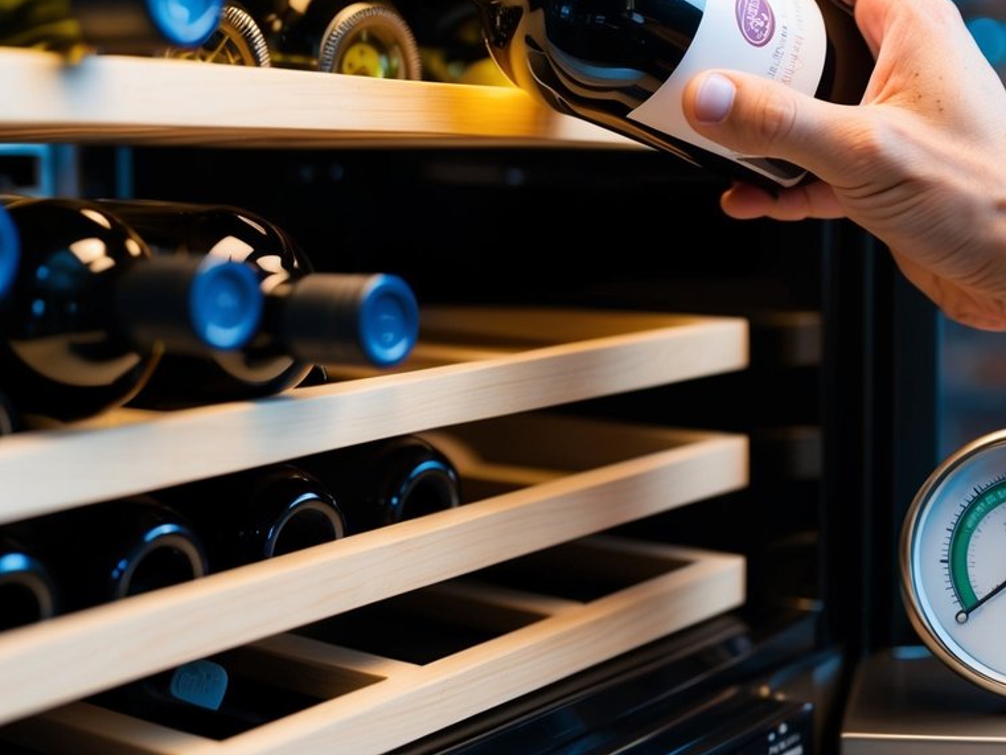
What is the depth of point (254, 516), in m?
0.71
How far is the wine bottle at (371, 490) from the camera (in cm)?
78.2
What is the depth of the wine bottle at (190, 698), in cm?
70.8
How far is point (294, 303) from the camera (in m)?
0.63
